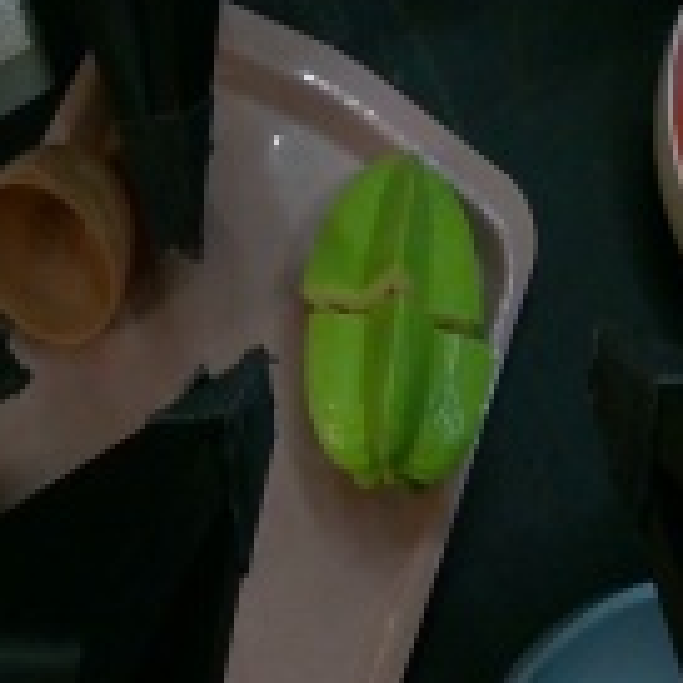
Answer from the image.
Question: How far is the surface at x=540, y=117 away from the surface at x=535, y=316, in m? Leave out the unit.
Answer: 0.053

Question: What's the distance to the surface at x=540, y=117 from the camera position, in m? Leave out the unit.
Answer: 0.263

Question: Say the depth of the surface at x=535, y=476. In m, please. Leave out the unit.
Answer: 0.241

Question: Depth reading at the surface at x=446, y=157, in m? Leave out the unit.
Answer: 0.250

Question: How far into the scene is the surface at x=535, y=316, counting from the camera, in m? Leave out the unit.
Answer: 0.251

